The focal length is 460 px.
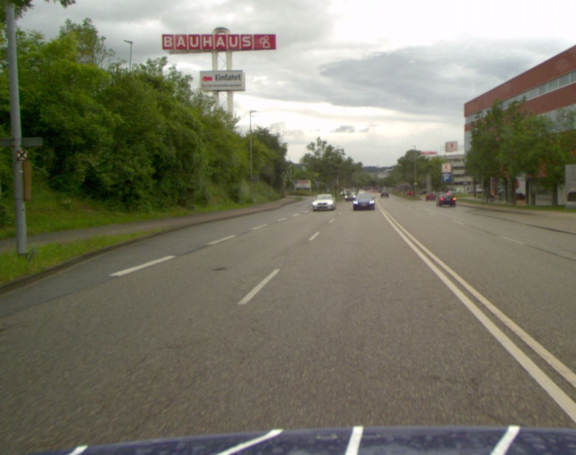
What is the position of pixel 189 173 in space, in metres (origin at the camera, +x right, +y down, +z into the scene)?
(-6.51, -3.86, 33.26)

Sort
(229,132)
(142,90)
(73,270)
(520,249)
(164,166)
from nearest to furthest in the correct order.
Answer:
(73,270) → (520,249) → (142,90) → (164,166) → (229,132)

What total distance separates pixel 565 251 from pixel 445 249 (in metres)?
3.33

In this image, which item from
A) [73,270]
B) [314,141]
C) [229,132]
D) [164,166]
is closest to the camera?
[73,270]

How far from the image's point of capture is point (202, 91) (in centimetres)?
4472

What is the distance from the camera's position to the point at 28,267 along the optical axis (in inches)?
385

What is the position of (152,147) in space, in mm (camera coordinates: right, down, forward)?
(-7570, -4721, 28034)

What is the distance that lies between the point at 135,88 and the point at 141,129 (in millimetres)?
2212

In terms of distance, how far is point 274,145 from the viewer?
78.2 meters

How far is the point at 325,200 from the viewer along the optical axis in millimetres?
40886

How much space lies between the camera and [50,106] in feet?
72.1

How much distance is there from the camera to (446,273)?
898 centimetres

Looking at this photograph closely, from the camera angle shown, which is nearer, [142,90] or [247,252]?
[247,252]

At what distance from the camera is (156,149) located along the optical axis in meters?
28.1

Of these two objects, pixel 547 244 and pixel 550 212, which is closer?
pixel 547 244

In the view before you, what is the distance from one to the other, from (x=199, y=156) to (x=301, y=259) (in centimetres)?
2317

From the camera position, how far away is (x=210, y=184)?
41.3 meters

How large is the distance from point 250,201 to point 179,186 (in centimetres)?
1959

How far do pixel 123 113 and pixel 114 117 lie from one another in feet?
9.09

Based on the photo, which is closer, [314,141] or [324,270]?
[324,270]

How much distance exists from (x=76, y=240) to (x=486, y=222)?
19.0 meters

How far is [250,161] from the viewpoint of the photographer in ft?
175

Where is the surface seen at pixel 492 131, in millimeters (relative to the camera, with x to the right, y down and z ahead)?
(21785, -10024, 45456)
